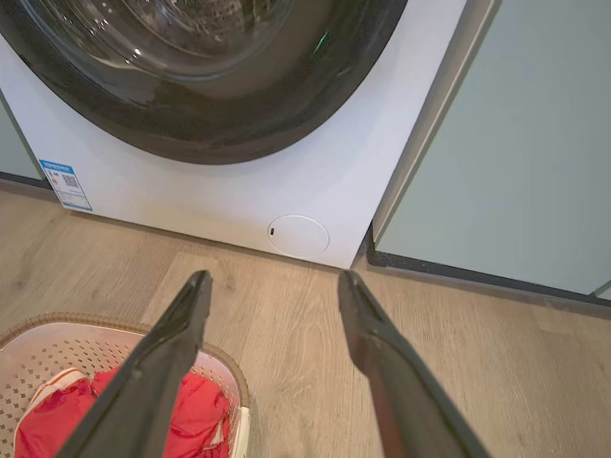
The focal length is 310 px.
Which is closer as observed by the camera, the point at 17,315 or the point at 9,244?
the point at 17,315

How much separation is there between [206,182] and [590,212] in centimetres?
58.2

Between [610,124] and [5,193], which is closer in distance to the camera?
[610,124]

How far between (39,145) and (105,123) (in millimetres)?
203

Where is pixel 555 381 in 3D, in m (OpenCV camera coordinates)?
(0.438, 0.269, 0.582)

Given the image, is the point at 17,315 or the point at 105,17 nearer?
the point at 105,17

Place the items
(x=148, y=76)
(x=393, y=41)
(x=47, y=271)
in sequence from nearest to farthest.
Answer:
(x=393, y=41) → (x=148, y=76) → (x=47, y=271)

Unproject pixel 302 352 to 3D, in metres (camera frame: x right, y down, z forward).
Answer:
(-0.007, 0.203, 0.520)

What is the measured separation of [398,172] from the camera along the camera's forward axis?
47.7 centimetres

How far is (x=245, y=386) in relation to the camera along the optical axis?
333 mm

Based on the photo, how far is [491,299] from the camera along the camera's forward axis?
68.4cm

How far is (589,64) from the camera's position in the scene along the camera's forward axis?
34.9 cm

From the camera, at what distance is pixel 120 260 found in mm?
569

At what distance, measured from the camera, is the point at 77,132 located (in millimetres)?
452

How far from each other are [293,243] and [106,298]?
13.65 inches

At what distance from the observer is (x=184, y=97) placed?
1.265 ft

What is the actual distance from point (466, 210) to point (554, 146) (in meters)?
0.134

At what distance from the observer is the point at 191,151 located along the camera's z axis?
41.2cm

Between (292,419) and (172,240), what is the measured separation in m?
0.397

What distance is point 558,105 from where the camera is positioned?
15.08 inches

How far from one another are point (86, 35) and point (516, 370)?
83.7 centimetres

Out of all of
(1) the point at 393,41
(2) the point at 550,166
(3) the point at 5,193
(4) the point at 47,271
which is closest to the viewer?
(1) the point at 393,41

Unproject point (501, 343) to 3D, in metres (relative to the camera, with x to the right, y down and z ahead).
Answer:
(0.362, 0.212, 0.615)
